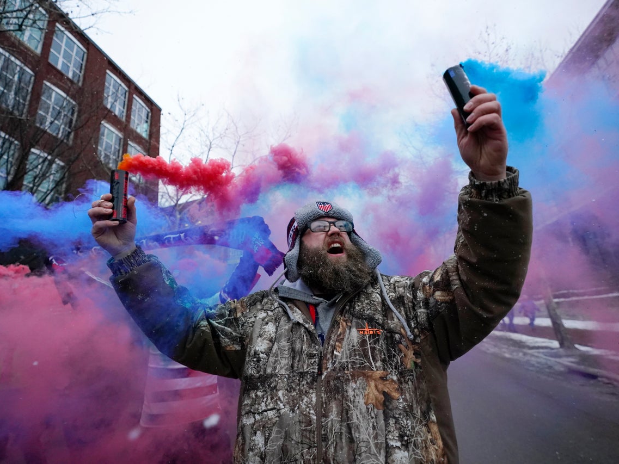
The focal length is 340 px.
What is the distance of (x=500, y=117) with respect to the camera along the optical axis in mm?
1323

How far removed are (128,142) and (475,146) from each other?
1492 centimetres

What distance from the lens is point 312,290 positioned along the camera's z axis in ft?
6.75

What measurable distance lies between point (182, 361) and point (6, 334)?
14.6 feet

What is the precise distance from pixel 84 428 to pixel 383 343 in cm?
427

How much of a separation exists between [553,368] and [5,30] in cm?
1297

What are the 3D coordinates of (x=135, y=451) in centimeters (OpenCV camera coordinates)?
(-193, 245, 384)

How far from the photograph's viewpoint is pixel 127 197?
195 cm

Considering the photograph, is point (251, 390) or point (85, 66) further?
point (85, 66)

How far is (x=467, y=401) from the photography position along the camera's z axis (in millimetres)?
6502

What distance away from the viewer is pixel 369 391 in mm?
1492

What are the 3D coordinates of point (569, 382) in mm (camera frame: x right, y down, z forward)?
(5483, 3169, 7010)

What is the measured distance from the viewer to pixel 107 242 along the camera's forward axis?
1819 millimetres

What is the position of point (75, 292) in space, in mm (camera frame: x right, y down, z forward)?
(-3307, 866, 4914)

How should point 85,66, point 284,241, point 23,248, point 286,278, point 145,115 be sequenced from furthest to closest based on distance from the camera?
point 145,115, point 85,66, point 284,241, point 23,248, point 286,278

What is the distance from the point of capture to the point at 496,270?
140 cm

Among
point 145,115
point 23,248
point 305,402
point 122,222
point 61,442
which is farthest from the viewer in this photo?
point 145,115

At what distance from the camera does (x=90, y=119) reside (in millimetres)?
10343

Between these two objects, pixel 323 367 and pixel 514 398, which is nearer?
pixel 323 367

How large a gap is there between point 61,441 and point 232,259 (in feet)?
11.1

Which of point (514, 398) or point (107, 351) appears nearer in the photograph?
point (107, 351)

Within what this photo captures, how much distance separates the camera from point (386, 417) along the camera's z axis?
4.76 ft

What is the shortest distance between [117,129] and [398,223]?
11.4 meters
